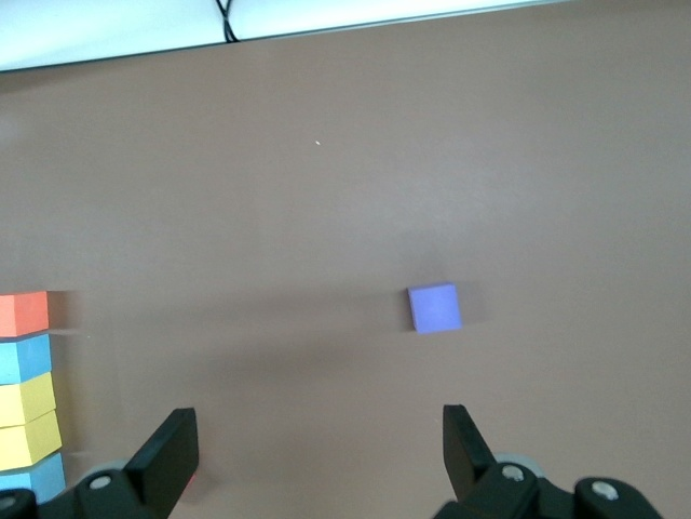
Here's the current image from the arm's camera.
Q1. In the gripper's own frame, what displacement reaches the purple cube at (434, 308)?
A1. right 0.131 m; down 0.050 m; forward 0.395 m

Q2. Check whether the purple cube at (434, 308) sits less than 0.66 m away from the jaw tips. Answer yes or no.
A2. yes

